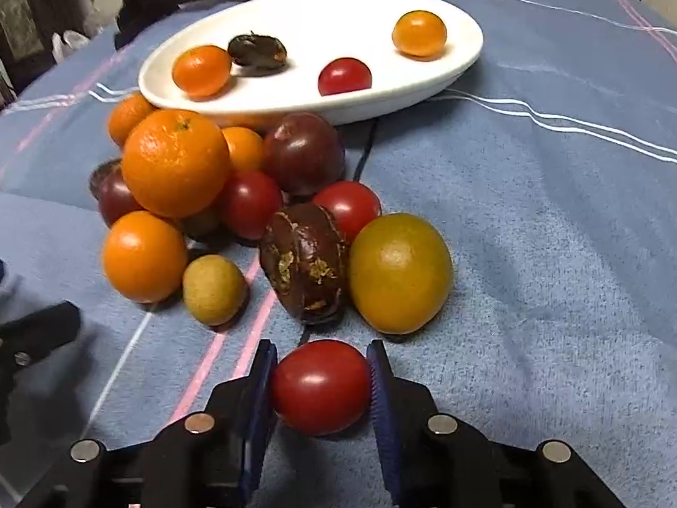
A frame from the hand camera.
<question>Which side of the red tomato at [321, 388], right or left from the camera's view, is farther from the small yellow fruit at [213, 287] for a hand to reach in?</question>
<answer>Right</answer>
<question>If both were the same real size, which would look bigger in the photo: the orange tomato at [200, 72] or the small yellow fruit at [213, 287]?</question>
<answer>The small yellow fruit</answer>
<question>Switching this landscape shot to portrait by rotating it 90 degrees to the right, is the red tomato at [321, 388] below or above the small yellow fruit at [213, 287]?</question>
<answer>Below</answer>
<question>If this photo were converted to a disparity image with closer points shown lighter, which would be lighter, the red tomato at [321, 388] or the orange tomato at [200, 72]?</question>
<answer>The red tomato</answer>
